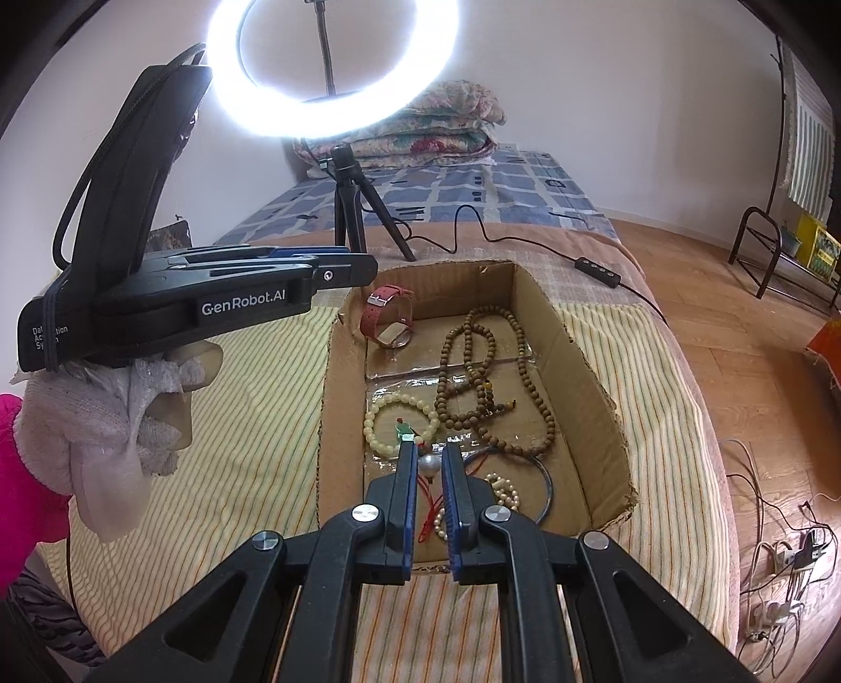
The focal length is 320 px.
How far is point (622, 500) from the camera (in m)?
0.14
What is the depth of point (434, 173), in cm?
89.7
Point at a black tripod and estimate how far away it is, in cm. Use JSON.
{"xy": [358, 221], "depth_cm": 34.5}
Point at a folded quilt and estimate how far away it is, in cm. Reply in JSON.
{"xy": [421, 132], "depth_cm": 89.6}
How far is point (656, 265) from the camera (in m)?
1.05
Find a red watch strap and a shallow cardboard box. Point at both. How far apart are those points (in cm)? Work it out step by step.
Red watch strap: at (387, 321), depth ≈ 29.4 cm
Shallow cardboard box: at (578, 358), depth ≈ 21.2 cm
Gap in the image plane ≈ 14.8 cm
Depth gap = 29.4 - 21.2 = 8.2 cm
Total distance = sqrt(gap in the image plane^2 + depth gap^2) = sqrt(14.8^2 + 8.2^2) = 16.9 cm
